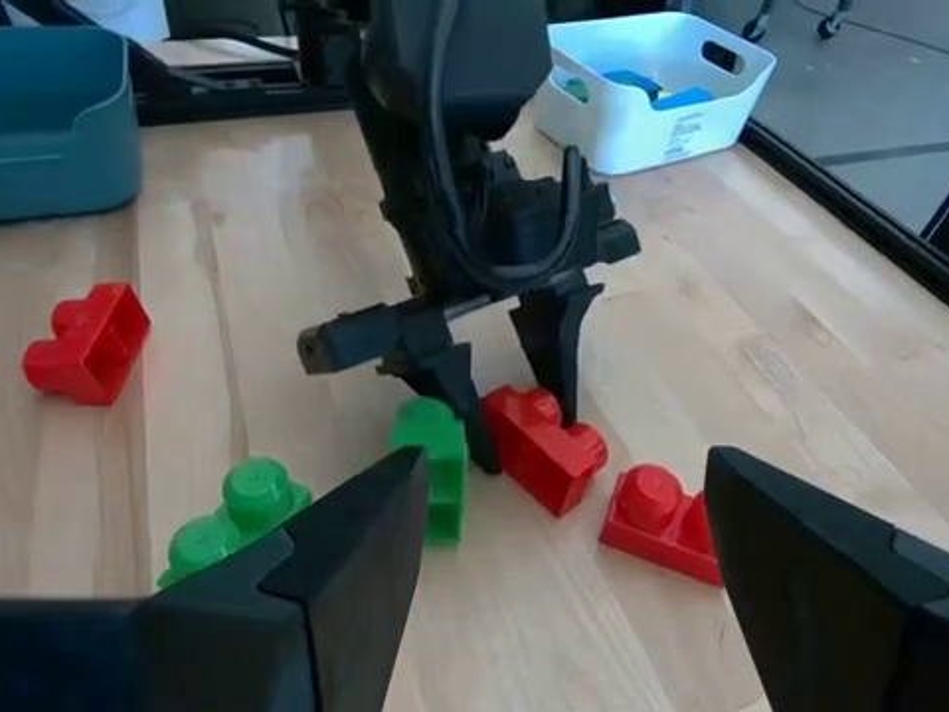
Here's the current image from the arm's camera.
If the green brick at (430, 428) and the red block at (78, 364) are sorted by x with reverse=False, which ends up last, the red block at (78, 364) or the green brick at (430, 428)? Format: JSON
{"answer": "the green brick"}
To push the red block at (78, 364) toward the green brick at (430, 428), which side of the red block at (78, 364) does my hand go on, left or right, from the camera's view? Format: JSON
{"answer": "left"}
